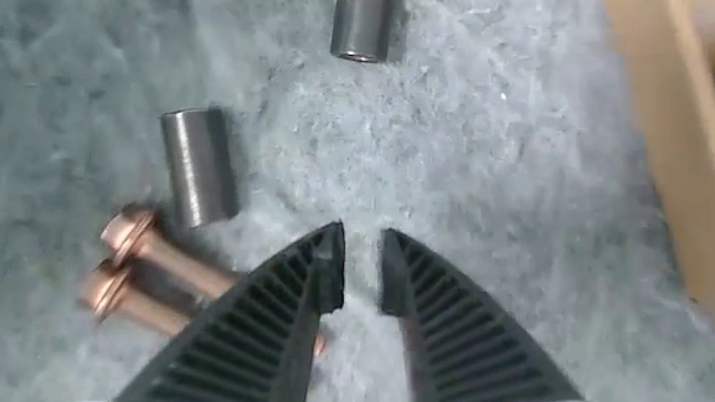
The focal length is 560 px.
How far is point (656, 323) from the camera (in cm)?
19.8
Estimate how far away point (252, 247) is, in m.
0.188
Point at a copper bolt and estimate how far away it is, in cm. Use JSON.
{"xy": [107, 292], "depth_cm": 17.5}
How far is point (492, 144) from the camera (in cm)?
19.3
